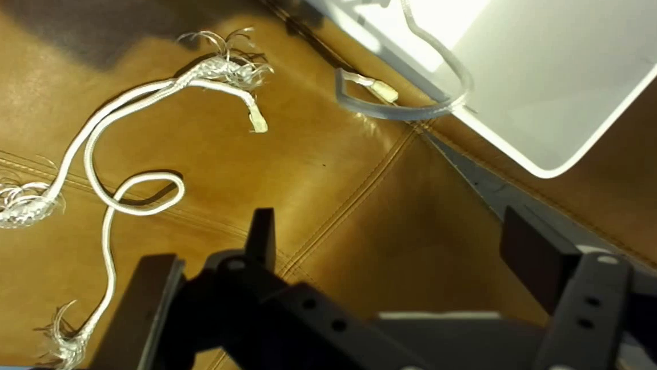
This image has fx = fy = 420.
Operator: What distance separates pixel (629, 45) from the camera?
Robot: 11.5 inches
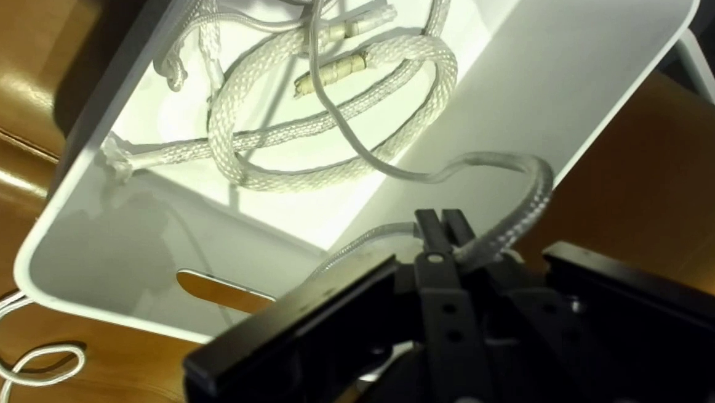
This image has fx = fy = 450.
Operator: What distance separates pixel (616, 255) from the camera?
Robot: 15.2 inches
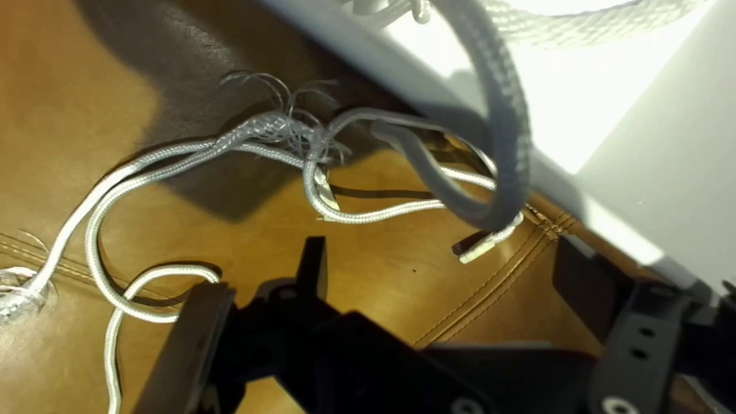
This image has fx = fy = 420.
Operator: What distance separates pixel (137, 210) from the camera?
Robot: 9.9 inches
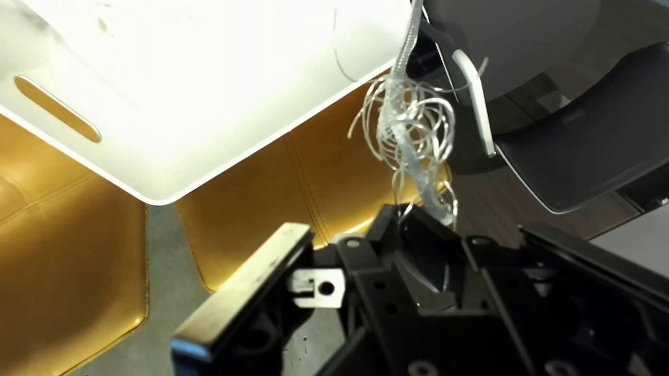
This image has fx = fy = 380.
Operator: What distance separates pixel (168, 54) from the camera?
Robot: 20.0 inches
